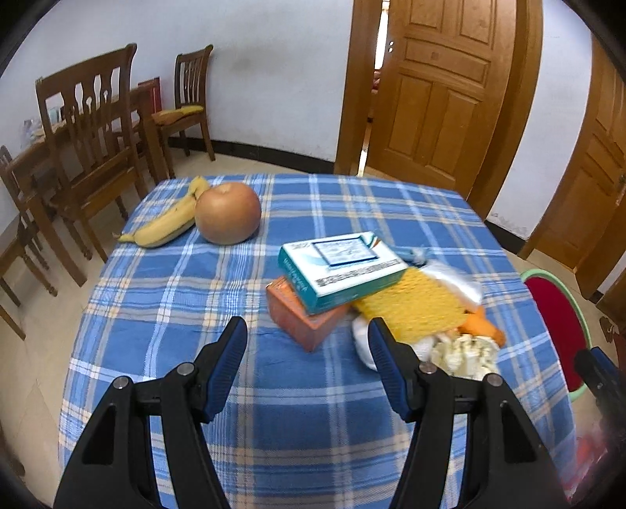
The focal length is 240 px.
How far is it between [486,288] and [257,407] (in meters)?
0.279

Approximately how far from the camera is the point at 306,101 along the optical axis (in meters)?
1.196

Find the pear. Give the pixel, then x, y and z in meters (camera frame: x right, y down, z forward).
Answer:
(228, 213), at (-0.079, -0.044, 0.221)

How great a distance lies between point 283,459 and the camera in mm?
122

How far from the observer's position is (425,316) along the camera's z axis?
0.153m

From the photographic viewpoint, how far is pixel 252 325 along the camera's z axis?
0.193m

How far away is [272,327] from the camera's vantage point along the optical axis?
19.3 cm

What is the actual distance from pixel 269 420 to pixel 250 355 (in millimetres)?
54

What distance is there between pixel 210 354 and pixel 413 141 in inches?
65.53

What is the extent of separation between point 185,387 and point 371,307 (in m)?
0.129

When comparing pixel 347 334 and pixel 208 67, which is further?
pixel 208 67

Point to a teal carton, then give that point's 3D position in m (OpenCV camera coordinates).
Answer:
(340, 269), at (0.020, 0.007, 0.158)

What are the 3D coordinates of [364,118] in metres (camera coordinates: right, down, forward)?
(0.329, -0.854, 1.265)

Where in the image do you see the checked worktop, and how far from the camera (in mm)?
(273, 422), 141 mm

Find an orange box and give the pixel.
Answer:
(303,317)

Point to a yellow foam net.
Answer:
(414, 305)

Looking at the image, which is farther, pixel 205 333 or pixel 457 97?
pixel 457 97

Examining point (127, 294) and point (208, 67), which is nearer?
point (127, 294)

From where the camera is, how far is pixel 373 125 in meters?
1.452

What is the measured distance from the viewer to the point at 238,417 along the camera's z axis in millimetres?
140

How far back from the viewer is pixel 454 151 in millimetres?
1203

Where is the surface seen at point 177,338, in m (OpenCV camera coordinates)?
(-0.113, 0.068, 0.176)
